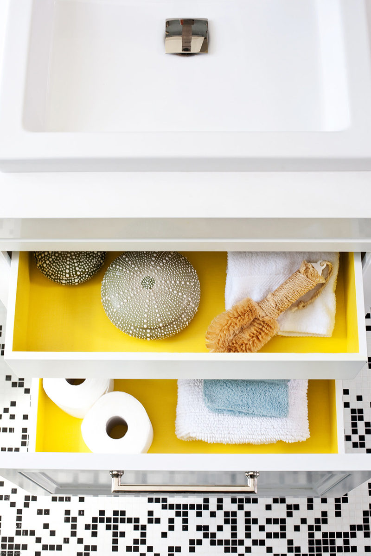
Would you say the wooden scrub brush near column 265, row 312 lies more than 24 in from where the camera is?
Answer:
Yes
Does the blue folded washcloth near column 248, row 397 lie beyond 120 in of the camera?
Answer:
No
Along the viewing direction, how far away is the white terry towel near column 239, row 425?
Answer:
48.0 in
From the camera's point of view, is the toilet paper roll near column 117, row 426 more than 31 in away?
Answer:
Yes
